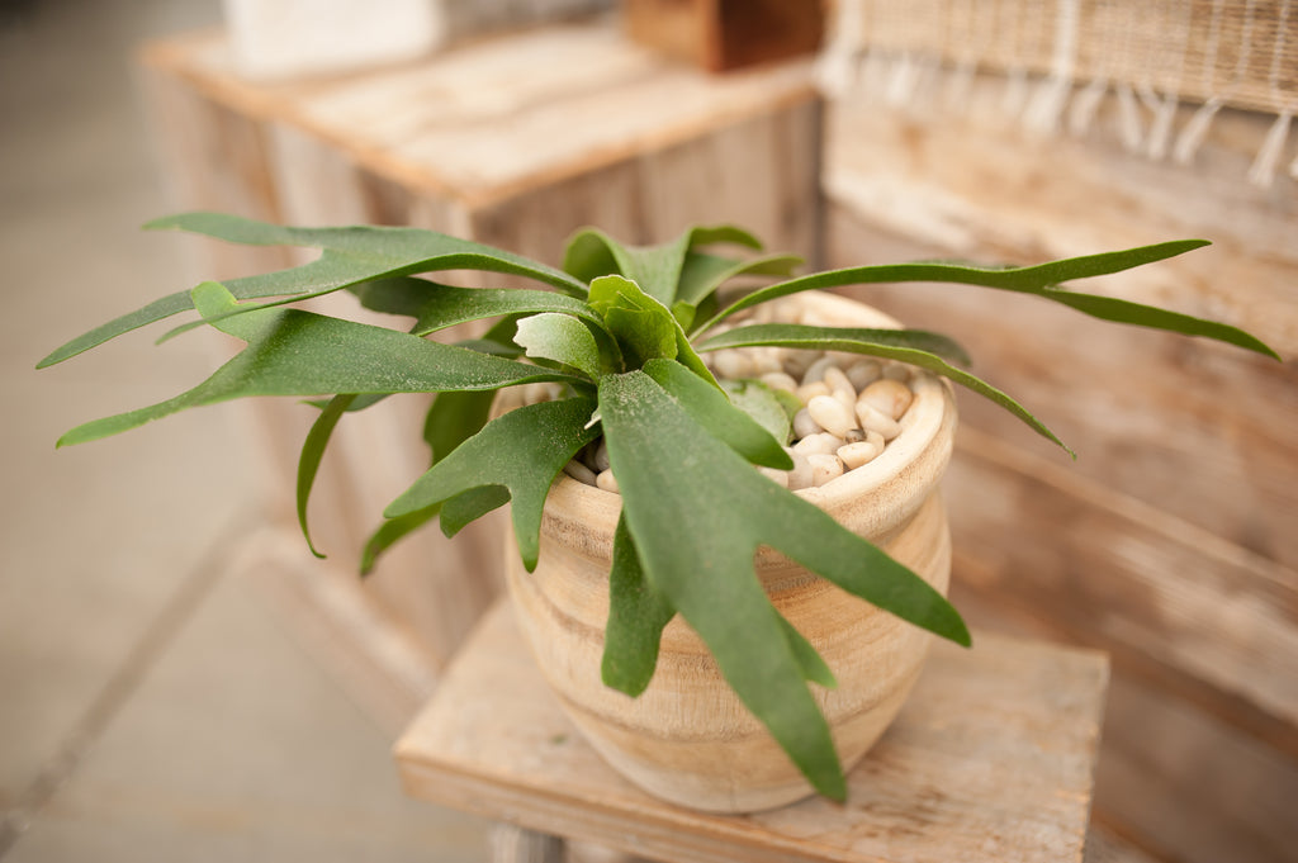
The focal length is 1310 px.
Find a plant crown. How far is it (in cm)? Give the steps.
Pixel: (612, 394)
Edge pixels: (58, 349), (1266, 349)
Span in the image = 1266 - 58 = 1208 px
Physical span ~ 44.6 cm
Distance from the camera = focal length * physical span / span in the image = 1310 * 44.6 / 1208 = 48.4 cm
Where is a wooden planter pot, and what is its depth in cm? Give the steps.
Pixel: (687, 677)
Edge pixels: (582, 726), (939, 501)
Span in the image = sqrt((939 - 582)**2 + (726 - 501)**2) = 422 px
Physical span ~ 16.5 cm
Distance from the camera = focal length * physical span / span in the image = 1310 * 16.5 / 422 = 51.2 cm
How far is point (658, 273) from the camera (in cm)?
57.8
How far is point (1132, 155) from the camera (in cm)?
70.2
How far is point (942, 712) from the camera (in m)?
0.616
